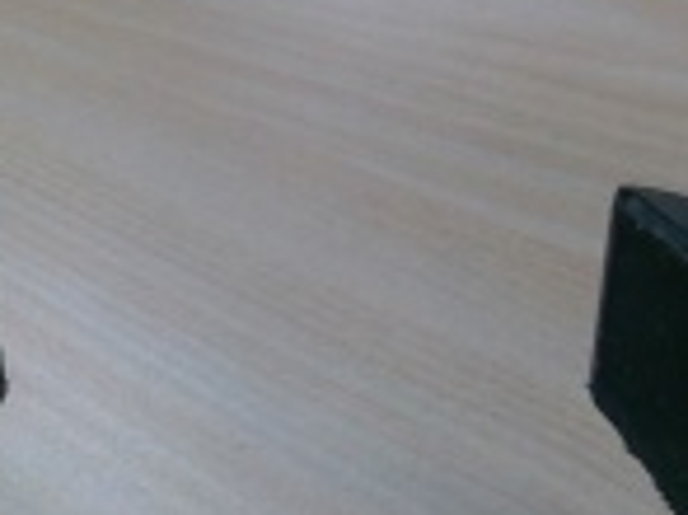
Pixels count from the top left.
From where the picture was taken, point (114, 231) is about 7 in away.
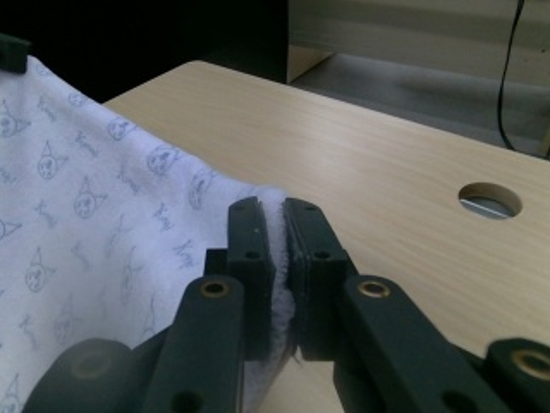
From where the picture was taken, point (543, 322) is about 11 in away.
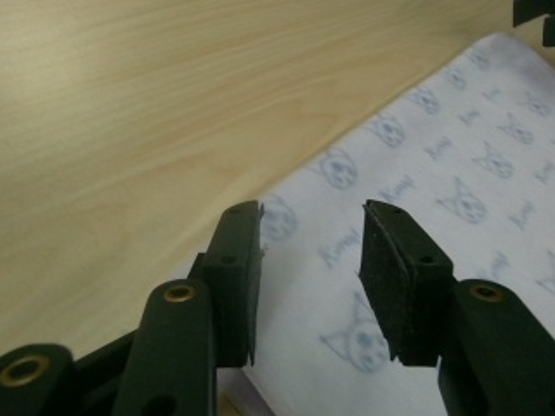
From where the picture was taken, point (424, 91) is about 11 in away.
